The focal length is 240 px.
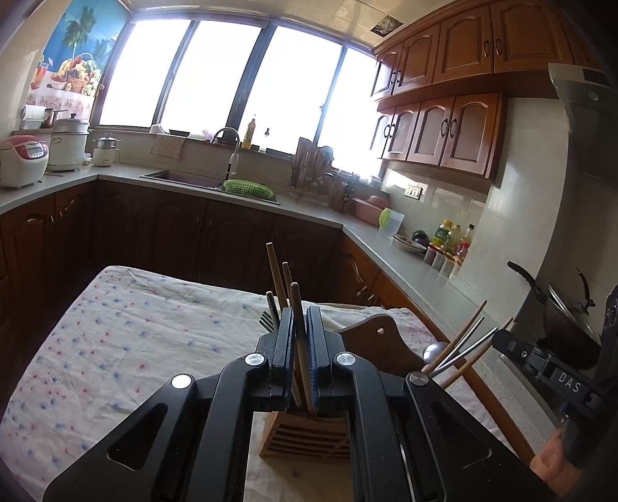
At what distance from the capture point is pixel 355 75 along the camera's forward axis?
1.565 meters

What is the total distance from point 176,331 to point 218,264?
936 millimetres

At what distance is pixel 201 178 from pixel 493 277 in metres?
1.673

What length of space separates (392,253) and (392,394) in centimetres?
98.8

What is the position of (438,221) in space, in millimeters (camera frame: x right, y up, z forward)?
(833, 187, 1221)

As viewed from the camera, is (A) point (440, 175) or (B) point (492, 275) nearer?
(B) point (492, 275)

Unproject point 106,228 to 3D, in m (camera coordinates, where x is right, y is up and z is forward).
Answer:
(-1.081, 0.142, 1.027)

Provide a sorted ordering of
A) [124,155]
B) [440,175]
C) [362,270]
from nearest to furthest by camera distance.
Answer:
[362,270] → [440,175] → [124,155]

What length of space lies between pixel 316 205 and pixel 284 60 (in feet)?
4.097

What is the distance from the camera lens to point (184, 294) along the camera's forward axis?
0.414 metres

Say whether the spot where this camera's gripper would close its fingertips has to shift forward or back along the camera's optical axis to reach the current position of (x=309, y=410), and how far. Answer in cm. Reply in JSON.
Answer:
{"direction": "forward", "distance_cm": 2.6}

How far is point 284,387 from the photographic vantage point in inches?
2.70

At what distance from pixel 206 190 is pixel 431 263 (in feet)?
3.752

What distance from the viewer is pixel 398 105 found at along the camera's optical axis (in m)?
1.289

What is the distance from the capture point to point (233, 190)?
3.999ft

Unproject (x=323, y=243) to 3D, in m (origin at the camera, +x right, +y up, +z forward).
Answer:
(0.142, 0.052, 1.279)

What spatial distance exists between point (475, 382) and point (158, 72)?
2498mm

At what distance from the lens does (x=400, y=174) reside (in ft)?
5.574

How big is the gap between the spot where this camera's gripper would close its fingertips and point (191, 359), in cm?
24.8

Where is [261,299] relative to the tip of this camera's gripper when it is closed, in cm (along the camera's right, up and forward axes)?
(-7.3, -6.0, 34.9)

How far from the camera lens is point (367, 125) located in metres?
1.723

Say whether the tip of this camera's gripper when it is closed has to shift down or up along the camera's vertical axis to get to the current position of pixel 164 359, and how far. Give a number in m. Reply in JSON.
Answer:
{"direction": "down", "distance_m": 0.112}

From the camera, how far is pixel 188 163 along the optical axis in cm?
145.4

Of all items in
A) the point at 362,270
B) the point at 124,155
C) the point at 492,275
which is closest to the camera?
the point at 492,275

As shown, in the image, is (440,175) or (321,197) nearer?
(440,175)

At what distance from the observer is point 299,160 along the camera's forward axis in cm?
143.8

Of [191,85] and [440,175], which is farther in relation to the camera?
[191,85]
